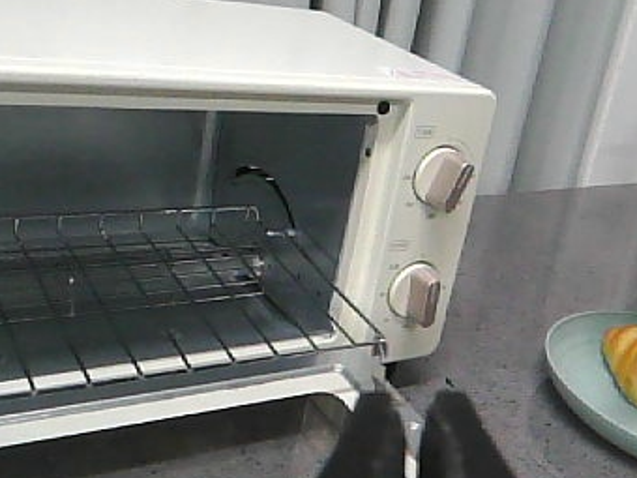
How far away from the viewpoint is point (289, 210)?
611 mm

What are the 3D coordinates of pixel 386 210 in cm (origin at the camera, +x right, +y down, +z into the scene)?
(3.8, -1.6, 51.3)

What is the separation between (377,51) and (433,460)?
0.497m

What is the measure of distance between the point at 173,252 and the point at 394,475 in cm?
56.2

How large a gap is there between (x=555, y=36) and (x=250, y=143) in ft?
1.641

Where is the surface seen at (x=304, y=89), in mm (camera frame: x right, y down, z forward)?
(-7, -75, 459)

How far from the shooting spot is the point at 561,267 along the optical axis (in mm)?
823

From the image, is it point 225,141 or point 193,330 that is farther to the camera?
point 225,141

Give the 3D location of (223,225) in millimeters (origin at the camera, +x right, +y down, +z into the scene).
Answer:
(-67, -10, 673)

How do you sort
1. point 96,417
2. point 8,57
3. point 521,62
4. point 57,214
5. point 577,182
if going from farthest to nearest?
point 577,182 → point 521,62 → point 57,214 → point 96,417 → point 8,57

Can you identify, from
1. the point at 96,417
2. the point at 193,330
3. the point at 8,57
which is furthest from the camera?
the point at 193,330

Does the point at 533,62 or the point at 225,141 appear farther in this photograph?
the point at 533,62

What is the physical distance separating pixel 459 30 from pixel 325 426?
503mm

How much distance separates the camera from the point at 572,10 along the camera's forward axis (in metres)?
0.990

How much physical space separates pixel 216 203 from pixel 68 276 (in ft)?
0.445

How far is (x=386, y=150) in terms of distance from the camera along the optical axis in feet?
1.660

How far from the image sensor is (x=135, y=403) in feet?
1.542

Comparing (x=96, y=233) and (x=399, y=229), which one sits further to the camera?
(x=96, y=233)

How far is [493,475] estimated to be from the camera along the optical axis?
0.297 feet

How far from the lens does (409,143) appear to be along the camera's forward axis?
499 millimetres

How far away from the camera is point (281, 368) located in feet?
1.715

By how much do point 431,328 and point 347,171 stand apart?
108 millimetres

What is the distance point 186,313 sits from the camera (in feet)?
1.850
